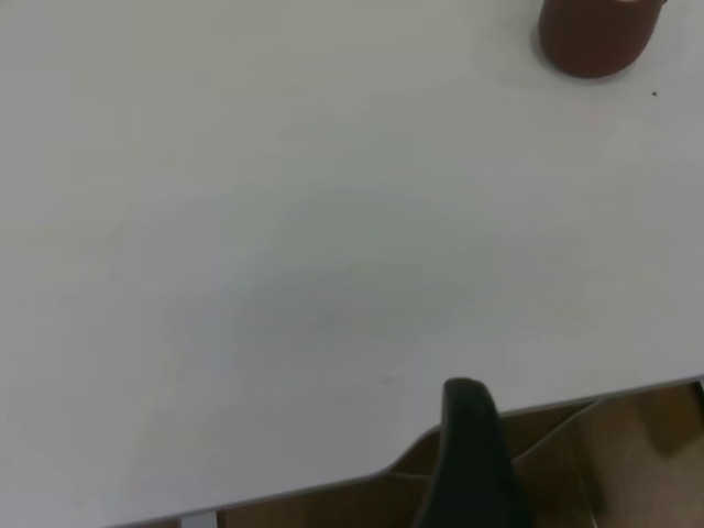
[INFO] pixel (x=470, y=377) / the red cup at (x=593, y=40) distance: 0.290 m.
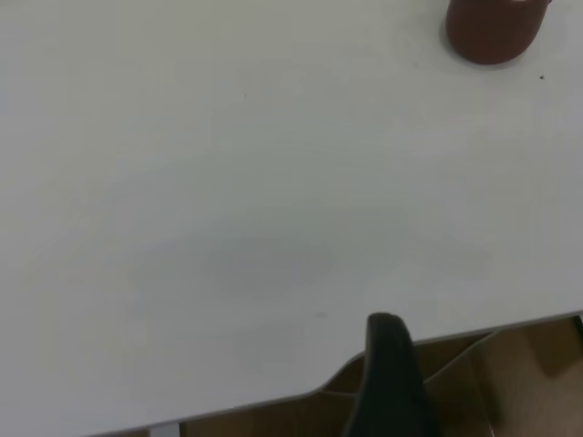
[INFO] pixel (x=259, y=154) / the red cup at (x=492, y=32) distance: 0.252 m.
